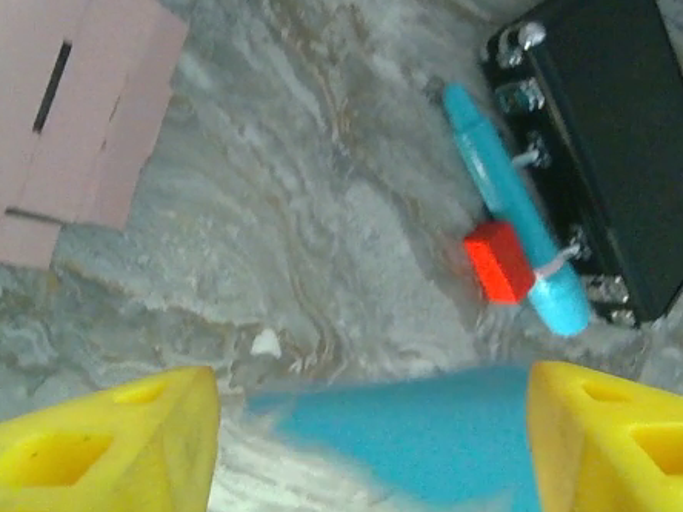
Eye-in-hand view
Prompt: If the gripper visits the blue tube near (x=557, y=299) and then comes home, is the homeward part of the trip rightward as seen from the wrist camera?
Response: no

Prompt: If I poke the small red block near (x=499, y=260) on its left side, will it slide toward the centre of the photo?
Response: no

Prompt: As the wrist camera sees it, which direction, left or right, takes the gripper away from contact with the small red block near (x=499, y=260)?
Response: left

